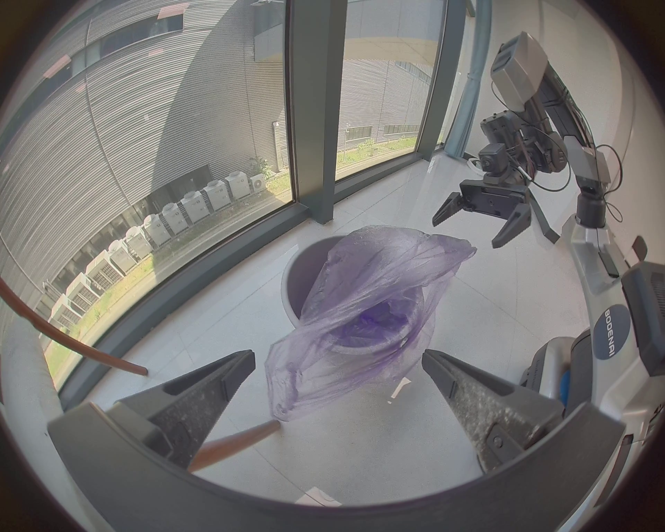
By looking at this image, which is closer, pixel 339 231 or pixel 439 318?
pixel 439 318

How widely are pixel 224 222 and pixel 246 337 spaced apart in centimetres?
39.0

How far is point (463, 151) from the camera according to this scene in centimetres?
160.2

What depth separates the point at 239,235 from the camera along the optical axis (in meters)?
0.60

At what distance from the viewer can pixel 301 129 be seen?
481mm

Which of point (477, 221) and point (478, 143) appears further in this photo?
point (478, 143)

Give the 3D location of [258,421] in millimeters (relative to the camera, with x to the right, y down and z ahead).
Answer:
(-164, 347, 307)

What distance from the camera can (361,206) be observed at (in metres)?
0.82

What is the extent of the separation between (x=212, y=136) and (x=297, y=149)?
28.1 centimetres

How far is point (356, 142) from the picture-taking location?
2.724 feet

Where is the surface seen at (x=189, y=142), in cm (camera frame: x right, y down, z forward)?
(-37.4, -32.5, 33.2)

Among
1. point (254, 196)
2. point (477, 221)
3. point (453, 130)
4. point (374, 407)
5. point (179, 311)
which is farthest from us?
point (453, 130)

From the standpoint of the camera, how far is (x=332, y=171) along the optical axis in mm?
573

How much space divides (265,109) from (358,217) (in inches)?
21.22

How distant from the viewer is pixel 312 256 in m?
0.34

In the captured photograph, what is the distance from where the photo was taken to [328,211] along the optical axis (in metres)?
0.69

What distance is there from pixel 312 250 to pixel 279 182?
0.45 meters

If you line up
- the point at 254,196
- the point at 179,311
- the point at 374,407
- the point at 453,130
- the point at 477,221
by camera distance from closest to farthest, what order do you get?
the point at 374,407 < the point at 179,311 < the point at 254,196 < the point at 477,221 < the point at 453,130

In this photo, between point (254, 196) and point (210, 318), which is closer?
point (210, 318)

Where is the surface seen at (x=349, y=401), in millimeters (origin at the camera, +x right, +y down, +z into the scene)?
(39, 311, 354)

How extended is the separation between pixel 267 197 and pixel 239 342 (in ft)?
1.67

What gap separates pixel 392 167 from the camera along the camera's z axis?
3.615 feet

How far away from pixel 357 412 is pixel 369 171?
1.13 metres
